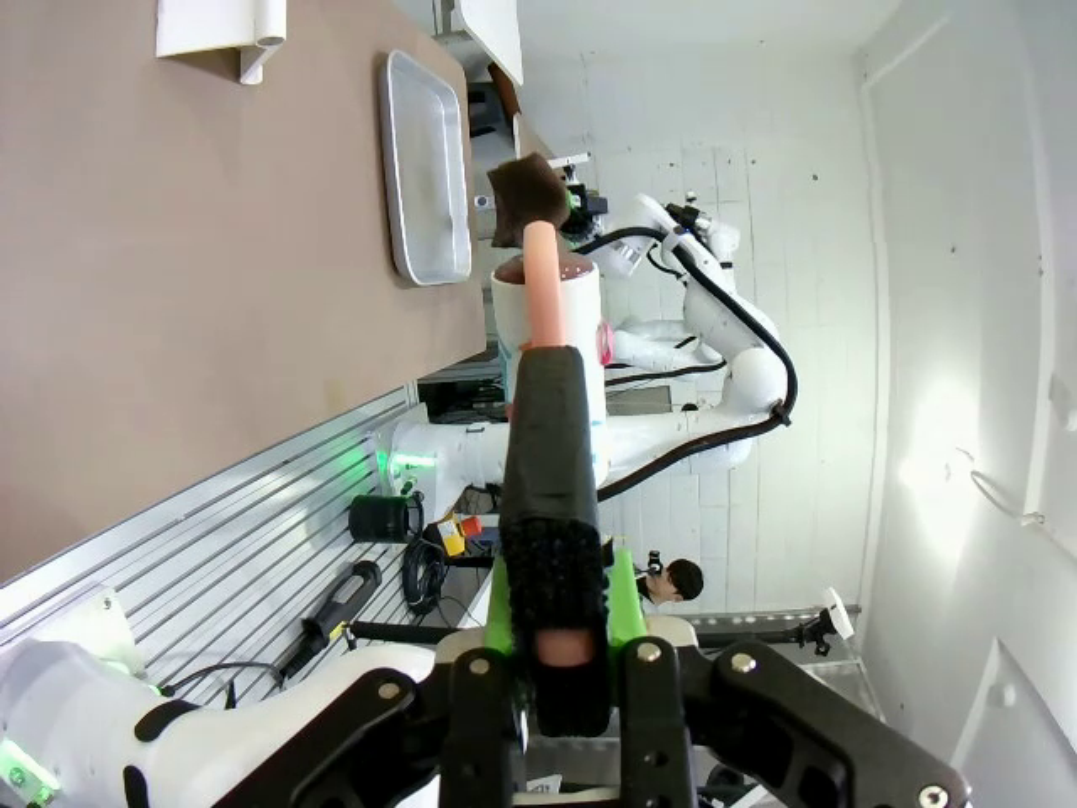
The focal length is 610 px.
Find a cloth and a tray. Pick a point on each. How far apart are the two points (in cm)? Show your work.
Cloth: pixel (525, 189), depth ≈ 83.3 cm
Tray: pixel (423, 169), depth ≈ 90.4 cm
Difference across the image ≈ 18.5 cm
Depth difference = 90.4 - 83.3 = 7.1 cm
Straight-line distance = sqrt(difference across the image^2 + depth difference^2) = sqrt(18.5^2 + 7.1^2) = 19.8 cm
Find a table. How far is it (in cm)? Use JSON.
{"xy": [170, 303], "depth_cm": 40.7}
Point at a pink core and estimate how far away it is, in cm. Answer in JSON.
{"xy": [544, 293], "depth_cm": 18.5}
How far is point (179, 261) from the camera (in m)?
0.414
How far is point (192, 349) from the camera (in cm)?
43.6
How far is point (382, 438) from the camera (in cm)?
105.7
